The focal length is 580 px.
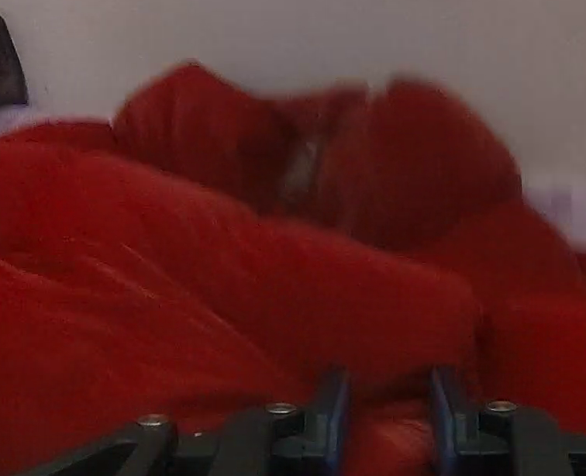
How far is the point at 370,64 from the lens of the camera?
0.304 meters

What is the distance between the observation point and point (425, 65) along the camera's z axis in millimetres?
287

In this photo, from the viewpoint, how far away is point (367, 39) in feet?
0.972

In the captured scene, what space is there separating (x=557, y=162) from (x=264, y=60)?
0.587ft

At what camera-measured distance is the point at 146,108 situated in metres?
0.292

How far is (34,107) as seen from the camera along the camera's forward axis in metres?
0.458

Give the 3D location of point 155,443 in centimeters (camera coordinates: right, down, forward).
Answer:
(-2.2, 3.1, 8.2)

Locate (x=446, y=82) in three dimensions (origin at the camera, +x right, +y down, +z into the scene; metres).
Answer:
(0.078, -0.082, 0.286)

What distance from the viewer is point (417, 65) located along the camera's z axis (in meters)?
0.290

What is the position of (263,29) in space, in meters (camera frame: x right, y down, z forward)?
(-0.020, -0.122, 0.325)

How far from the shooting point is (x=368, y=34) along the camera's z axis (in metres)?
0.295

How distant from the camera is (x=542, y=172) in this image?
0.928ft

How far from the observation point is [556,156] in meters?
0.274
